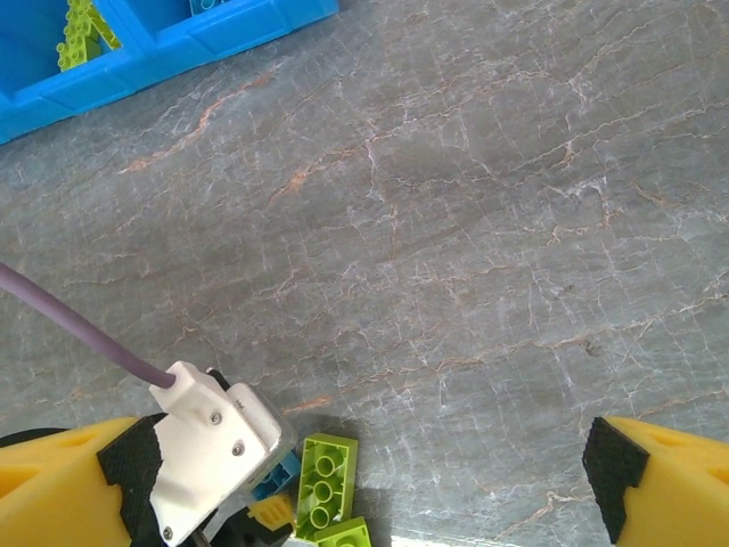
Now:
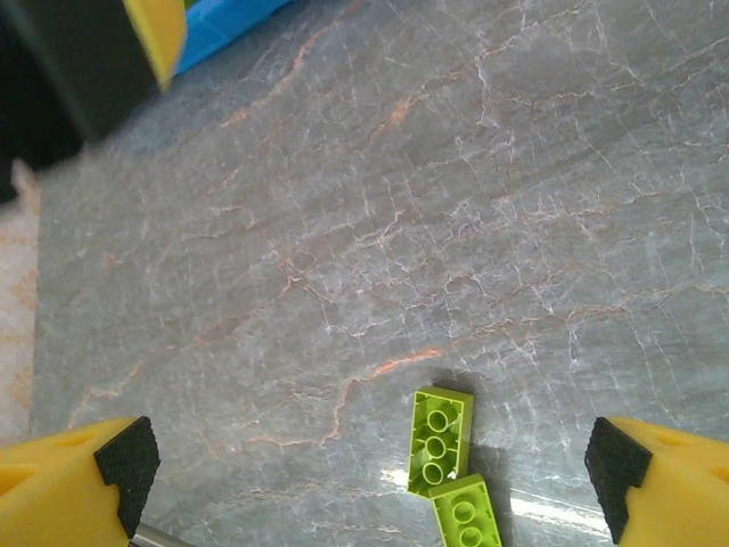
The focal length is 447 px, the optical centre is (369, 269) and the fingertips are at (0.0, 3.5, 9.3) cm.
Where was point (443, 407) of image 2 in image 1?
[330, 452]
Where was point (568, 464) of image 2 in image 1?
[439, 498]
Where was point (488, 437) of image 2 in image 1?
[370, 478]
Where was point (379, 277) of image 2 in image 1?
[274, 330]
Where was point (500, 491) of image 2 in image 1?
[381, 529]
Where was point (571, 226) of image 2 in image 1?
[441, 289]
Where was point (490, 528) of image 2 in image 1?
out of view
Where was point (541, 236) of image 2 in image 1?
[417, 297]
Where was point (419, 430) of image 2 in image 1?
[308, 476]
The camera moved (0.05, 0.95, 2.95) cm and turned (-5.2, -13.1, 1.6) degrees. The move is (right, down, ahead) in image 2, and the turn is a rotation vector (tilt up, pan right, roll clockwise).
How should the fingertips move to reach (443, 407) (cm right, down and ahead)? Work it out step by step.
Same point in image 1: (330, 452)
Lens distortion: small
Without the rotation = (330, 452) rotated by (5.2, 13.1, -1.6) degrees = (437, 407)
Disparity in x = 437 - 443 = -6 px, too small to triangulate
Depth by eye ≈ 27.3 cm
Right of the camera = (x - centre x) × depth / focal length = (443 - 369) × 27.3 / 447 = 4.5 cm
Down from the camera = (y - centre y) × depth / focal length = (407 - 269) × 27.3 / 447 = 8.4 cm
Offset = (right, down, depth) - fingertips = (4.5, 8.4, 27.3) - (0.0, 3.5, 9.3) = (4.5, 4.9, 18.0) cm
Between the fingers? no
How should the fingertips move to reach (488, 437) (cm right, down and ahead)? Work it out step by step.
Same point in image 1: (370, 478)
Lens distortion: small
Without the rotation = (370, 478) rotated by (5.2, 13.1, -1.6) degrees = (477, 434)
Disparity in x = 477 - 488 = -11 px
Pixels from centre = 477 - 369 = 108 px
Depth = (focal length × move right - pixels from centre × move ahead) / disparity = (447 × 0.05 - 108 × 2.95) / (-11) = (22.35 - 318.6) / (-11) = -296.25 / (-11) = 26.9 cm
Right of the camera = (x - centre x) × depth / focal length = (488 - 369) × 26.9 / 447 = 7.2 cm
Down from the camera = (y - centre y) × depth / focal length = (437 - 269) × 26.9 / 447 = 10.1 cm
Offset = (right, down, depth) - fingertips = (7.2, 10.1, 26.9) - (0.0, 3.5, 9.3) = (7.2, 6.6, 17.6) cm
Between the fingers? no
